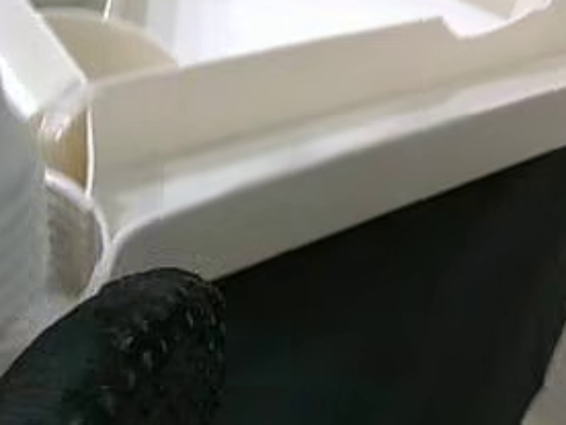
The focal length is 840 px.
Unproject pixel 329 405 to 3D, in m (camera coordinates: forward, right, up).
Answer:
(0.216, 0.012, -0.050)

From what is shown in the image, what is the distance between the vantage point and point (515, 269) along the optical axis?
279mm

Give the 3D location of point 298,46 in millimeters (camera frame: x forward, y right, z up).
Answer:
(234, 5, 46)

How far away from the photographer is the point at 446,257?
0.852ft

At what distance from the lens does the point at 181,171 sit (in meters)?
0.222

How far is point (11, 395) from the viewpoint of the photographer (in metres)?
0.073

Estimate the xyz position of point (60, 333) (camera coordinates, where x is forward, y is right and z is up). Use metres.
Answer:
(0.082, -0.020, -0.011)

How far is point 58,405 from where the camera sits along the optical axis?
0.232 ft

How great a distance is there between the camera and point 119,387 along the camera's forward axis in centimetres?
7.5

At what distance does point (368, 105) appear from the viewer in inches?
10.56

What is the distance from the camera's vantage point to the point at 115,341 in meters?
0.080

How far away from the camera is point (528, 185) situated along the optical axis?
0.296 meters
